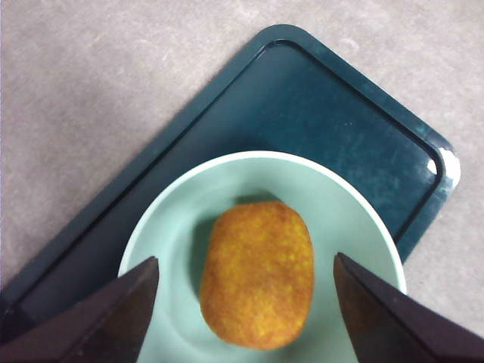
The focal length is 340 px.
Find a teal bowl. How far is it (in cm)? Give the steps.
Position in the image: (152, 228)
Opposite edges: (122, 257), (399, 257)
Size in the image = 399 - 122 = 277 px
True size ≈ 11.9 cm
Depth = focal length * true size / size in the image = 340 * 11.9 / 277 = 14.6 cm
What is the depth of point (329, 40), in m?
0.247
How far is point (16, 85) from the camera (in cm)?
22.1
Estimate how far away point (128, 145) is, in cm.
21.6
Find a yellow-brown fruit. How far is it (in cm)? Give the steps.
Position in the image: (257, 274)
Opposite edges: (245, 346), (274, 200)
Size in the image = sqrt((274 - 245)^2 + (346 - 200)^2) = 149 px
True size ≈ 6.9 cm
Depth = focal length * true size / size in the image = 340 * 6.9 / 149 = 15.7 cm
